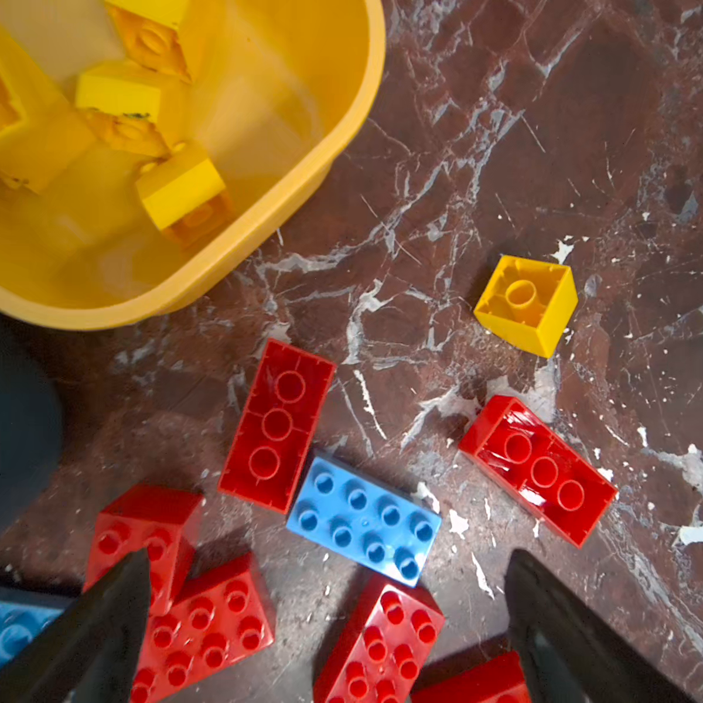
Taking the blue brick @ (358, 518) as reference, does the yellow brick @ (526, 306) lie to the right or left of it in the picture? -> right
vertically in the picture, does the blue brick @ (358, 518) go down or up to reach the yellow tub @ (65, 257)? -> up
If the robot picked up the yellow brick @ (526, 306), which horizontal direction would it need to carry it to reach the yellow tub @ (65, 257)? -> left
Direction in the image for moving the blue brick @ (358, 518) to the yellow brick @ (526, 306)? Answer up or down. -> up
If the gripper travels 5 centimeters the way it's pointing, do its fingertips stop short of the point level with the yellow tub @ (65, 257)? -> Yes.
